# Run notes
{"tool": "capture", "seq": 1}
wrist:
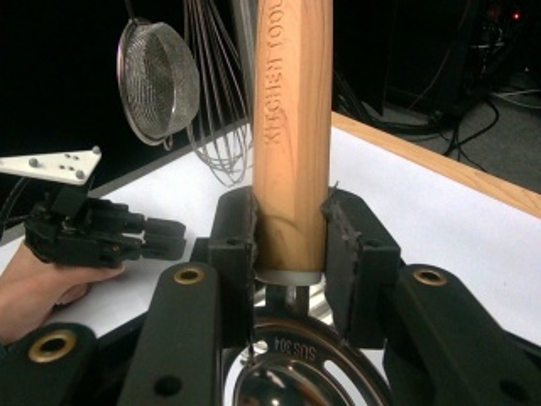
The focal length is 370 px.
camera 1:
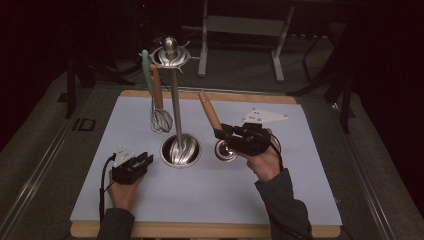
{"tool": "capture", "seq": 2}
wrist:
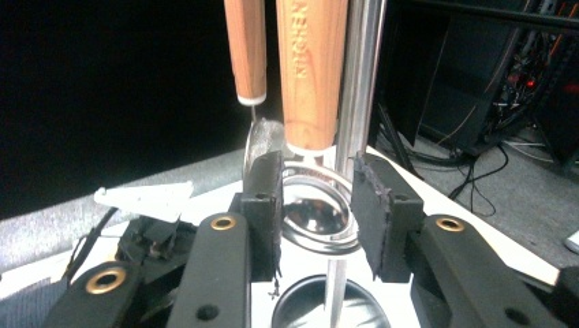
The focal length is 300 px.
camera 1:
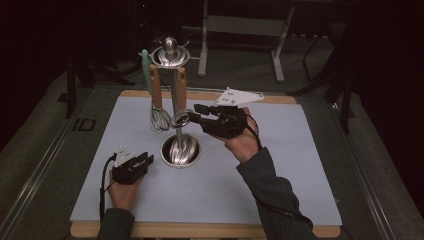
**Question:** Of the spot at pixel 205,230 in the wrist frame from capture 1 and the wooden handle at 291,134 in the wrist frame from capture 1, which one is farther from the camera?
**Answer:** the spot at pixel 205,230 in the wrist frame from capture 1

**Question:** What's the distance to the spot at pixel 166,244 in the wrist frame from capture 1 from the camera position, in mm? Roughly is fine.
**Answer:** 349 mm

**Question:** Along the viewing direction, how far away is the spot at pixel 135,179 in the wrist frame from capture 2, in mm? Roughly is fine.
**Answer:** 1248 mm

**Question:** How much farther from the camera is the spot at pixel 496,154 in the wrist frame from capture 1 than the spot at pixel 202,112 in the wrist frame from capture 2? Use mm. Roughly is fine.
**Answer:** 250 mm

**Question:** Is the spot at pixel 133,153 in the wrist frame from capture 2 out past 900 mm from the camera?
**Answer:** yes

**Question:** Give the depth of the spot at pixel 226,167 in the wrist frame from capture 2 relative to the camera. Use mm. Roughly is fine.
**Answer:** 1386 mm

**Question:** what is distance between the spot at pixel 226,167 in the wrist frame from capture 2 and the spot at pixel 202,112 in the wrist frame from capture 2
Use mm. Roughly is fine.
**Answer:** 285 mm

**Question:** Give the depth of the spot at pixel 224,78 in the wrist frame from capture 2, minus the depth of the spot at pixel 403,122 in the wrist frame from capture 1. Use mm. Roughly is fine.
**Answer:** -492 mm

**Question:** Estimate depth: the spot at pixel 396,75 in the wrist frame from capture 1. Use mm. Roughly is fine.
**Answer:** 1598 mm

